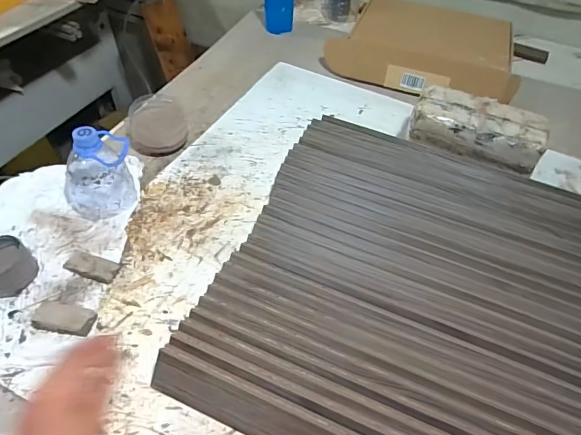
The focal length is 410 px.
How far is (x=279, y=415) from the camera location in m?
0.440

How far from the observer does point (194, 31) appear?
1.724 m

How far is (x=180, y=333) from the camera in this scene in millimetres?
492

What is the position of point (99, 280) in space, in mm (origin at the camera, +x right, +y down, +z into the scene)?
(-265, 88, 575)

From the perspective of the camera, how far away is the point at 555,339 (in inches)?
19.74

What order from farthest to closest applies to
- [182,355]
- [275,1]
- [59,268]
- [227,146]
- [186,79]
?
[275,1] > [186,79] > [227,146] > [59,268] > [182,355]

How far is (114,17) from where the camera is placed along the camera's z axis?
1831mm

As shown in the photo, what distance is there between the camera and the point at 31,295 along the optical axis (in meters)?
0.556

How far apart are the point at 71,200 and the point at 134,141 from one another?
169mm

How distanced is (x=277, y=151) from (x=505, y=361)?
1.712ft

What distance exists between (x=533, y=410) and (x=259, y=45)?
1.015m

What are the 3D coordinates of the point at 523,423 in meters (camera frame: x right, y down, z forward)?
(0.258, 0.228, 0.436)

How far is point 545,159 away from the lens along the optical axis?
32.12 inches

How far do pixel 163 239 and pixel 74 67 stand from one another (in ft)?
4.754

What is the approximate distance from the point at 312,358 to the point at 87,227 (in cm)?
40.7

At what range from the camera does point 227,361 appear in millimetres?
470

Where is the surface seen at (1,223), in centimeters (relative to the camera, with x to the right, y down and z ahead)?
(-43.0, 0.9, 62.5)

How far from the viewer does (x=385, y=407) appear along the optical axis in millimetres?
446

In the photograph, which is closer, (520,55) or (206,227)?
(206,227)

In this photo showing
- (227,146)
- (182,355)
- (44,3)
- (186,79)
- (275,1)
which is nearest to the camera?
(182,355)

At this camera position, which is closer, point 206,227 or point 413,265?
point 413,265

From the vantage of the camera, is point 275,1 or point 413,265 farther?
point 275,1

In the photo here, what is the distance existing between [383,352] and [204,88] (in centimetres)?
72.5
